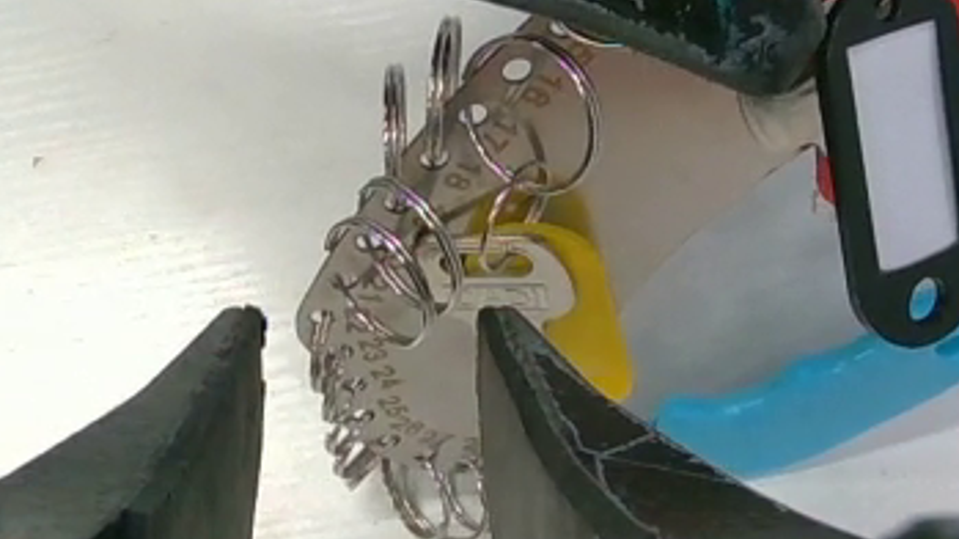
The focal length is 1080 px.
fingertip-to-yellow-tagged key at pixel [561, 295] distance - 31 millimeters.
